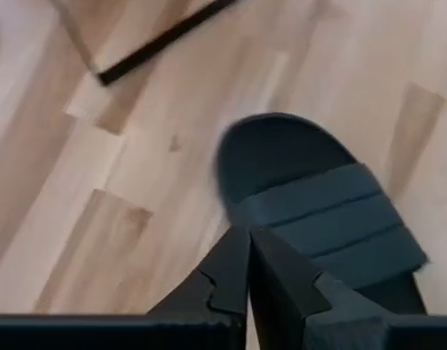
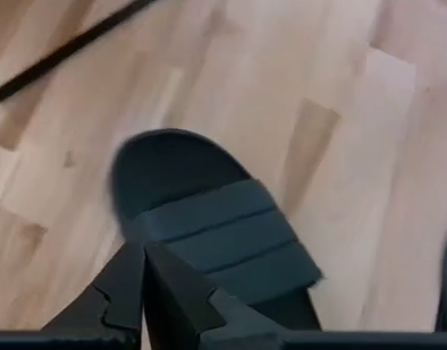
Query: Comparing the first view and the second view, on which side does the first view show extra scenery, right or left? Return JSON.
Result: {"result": "left"}
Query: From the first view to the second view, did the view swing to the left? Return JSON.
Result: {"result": "no"}
